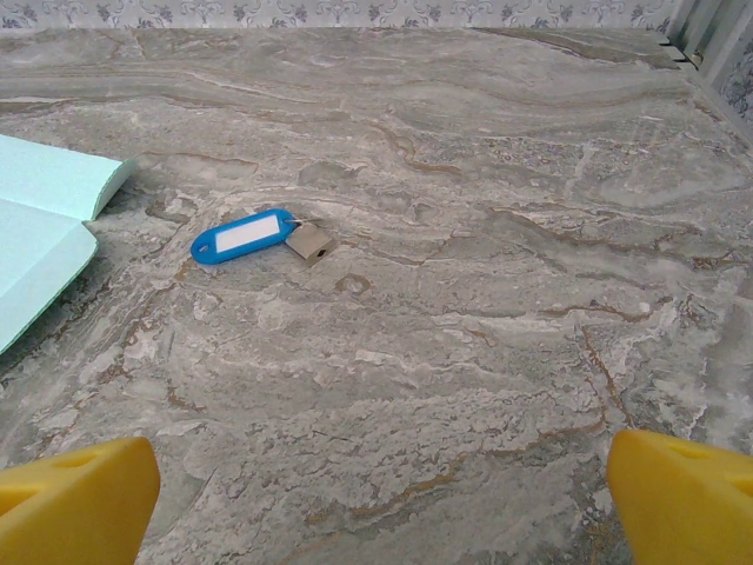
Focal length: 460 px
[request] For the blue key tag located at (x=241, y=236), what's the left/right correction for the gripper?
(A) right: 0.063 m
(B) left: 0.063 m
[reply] B
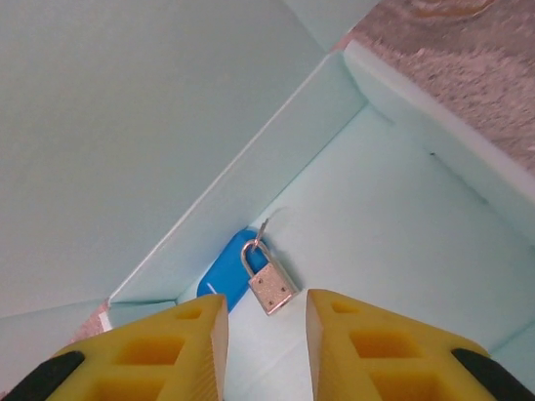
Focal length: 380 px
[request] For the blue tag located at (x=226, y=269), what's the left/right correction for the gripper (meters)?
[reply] Left: 0.019 m
